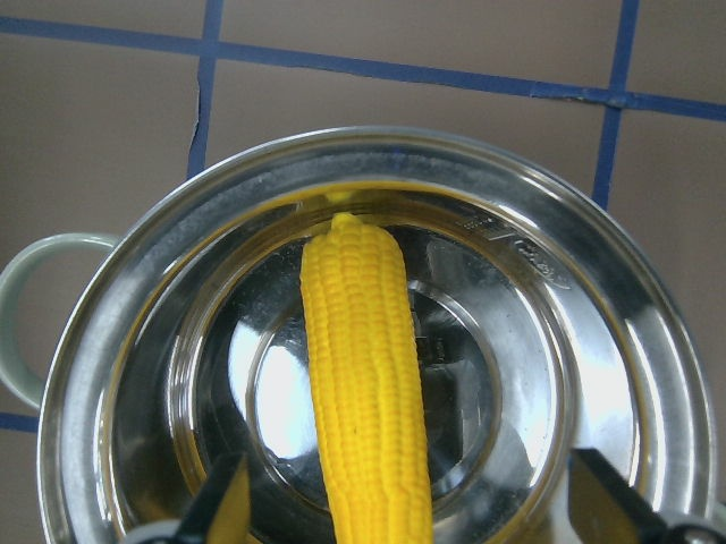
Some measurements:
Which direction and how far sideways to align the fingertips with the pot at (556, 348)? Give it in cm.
From here, 7.8 cm to the right.
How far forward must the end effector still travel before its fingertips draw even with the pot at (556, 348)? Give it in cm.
About 9.3 cm.
